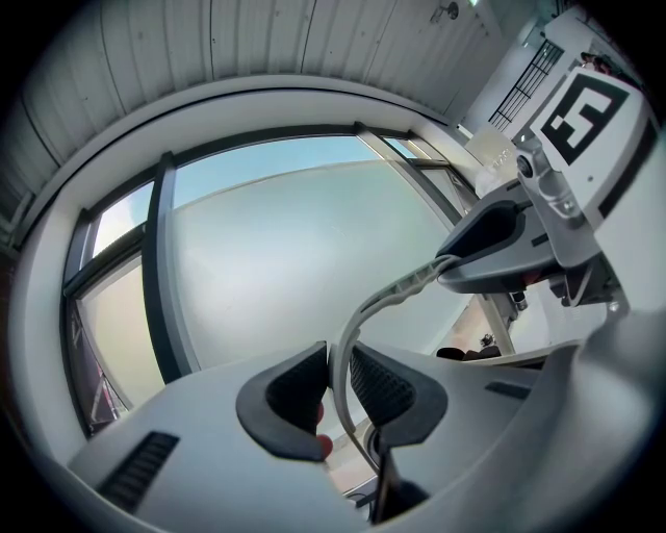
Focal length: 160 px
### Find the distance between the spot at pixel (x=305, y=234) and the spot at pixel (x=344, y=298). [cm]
34.1

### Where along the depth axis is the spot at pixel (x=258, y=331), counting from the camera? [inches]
20.3

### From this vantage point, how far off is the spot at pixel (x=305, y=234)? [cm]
72.0

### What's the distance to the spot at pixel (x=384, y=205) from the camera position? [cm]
93.3

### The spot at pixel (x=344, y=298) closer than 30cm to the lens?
no

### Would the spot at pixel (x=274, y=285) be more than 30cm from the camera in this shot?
yes

